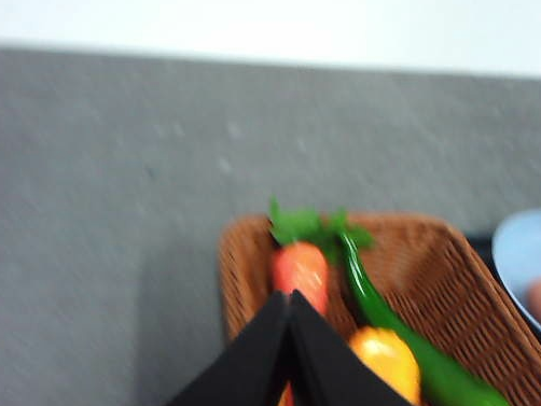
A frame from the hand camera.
**Seen from the camera, which is farther off, the spot at pixel (359,93) or the spot at pixel (429,267)?**
The spot at pixel (359,93)

**what is distance between the spot at pixel (149,217) and the spot at pixel (65,89)
Report lengths in inches.**
About 10.5 inches

**Say the depth of the spot at pixel (149,217). Report lengths in inches.**
About 18.2 inches

**What's the distance to the spot at pixel (289,203) from the camera position in inches?**
About 19.8 inches

**Could you work out the distance between the spot at pixel (402,331) and the spot at pixel (529,44) in inches?**
About 26.2 inches

**Kindly provide the distance between the spot at pixel (429,267) and the spot at pixel (289,203). Report lengths in inches.**
About 6.3 inches

**How far does the camera sit from the spot at pixel (402,331) in inches?**
About 13.5 inches

